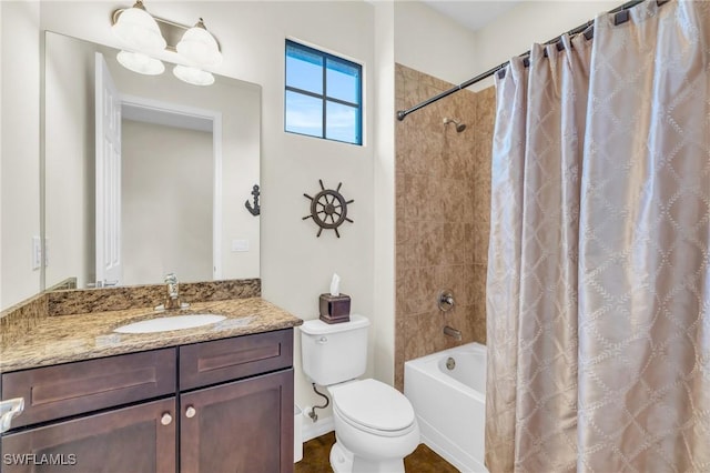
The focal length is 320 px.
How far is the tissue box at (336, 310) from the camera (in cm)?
190.3
